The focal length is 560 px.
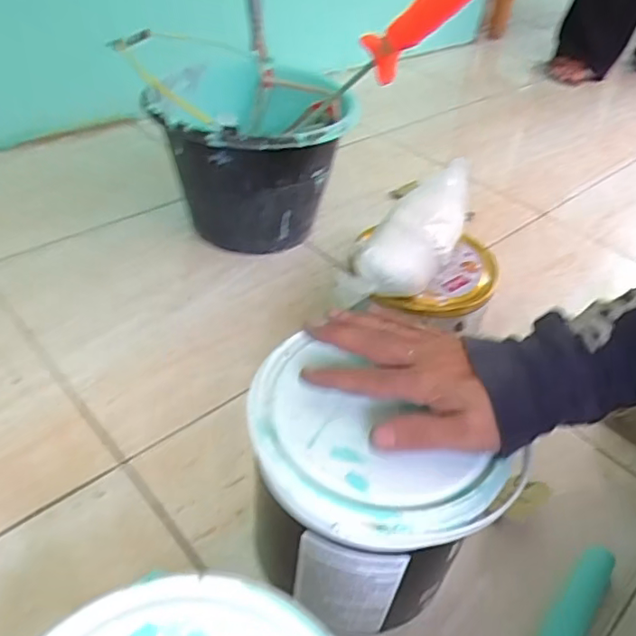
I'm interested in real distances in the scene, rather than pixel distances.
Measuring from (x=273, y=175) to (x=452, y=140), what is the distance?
2.139ft

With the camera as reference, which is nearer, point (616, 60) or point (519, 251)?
point (519, 251)

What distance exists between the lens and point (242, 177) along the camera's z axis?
0.724m

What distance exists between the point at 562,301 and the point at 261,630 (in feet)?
2.287

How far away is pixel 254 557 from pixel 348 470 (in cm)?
20.1

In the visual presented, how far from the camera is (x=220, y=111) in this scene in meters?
0.901

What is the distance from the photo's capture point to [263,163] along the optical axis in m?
0.705

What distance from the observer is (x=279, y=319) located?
729 mm

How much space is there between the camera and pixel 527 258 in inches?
35.04

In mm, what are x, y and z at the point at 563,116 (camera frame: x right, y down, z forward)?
(618, -507, 1415)

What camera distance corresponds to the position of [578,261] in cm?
88.9

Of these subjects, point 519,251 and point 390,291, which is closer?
point 390,291

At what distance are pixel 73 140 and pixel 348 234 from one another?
59.2 cm

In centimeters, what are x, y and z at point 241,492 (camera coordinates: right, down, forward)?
(-7.3, 16.8, 53.9)

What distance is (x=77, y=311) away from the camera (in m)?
0.713

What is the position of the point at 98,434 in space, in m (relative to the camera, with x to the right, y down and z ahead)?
(-0.224, 0.119, 0.572)

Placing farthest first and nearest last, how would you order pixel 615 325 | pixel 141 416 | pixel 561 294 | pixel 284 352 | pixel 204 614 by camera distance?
pixel 561 294
pixel 141 416
pixel 284 352
pixel 615 325
pixel 204 614

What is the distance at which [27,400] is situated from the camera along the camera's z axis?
0.594 metres

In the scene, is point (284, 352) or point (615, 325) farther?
point (284, 352)

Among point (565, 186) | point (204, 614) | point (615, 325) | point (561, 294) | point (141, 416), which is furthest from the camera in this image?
point (565, 186)

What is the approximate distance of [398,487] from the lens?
0.339m

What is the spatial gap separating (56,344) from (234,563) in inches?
13.76

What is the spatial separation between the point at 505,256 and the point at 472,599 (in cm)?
55.6
